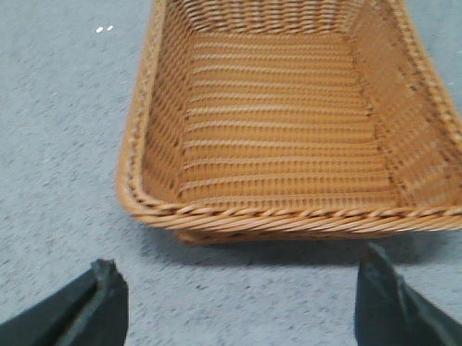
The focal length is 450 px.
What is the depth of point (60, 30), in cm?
51.2
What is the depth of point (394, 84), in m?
0.408
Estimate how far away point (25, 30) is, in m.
0.507
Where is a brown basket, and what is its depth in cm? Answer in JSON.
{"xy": [292, 115], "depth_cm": 41.7}
